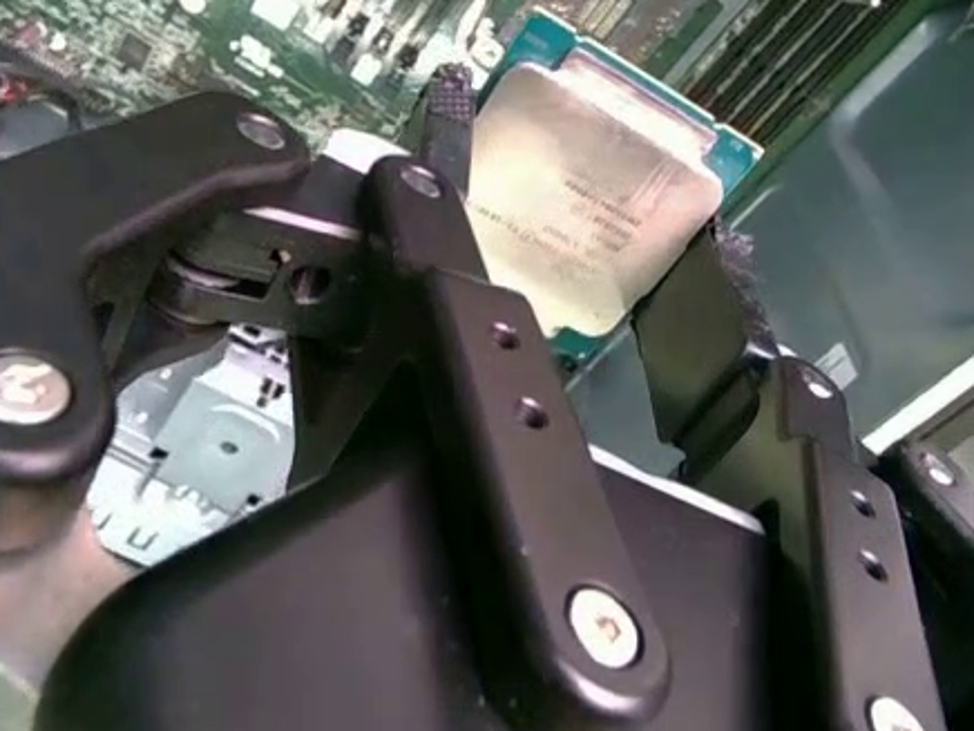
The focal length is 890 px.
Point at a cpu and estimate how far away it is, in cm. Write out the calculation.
Location: (608, 171)
Edge pixels: (478, 103), (673, 261)
Size in the image = √((673 − 478)² + (261 − 103)²) = 251 px
True size ≈ 4.3 cm
Depth = focal length × true size ÷ size in the image = 890 × 4.3 ÷ 251 = 15.2 cm
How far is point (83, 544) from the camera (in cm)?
6.5
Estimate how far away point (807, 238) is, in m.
0.300
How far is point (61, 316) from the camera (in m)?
0.068
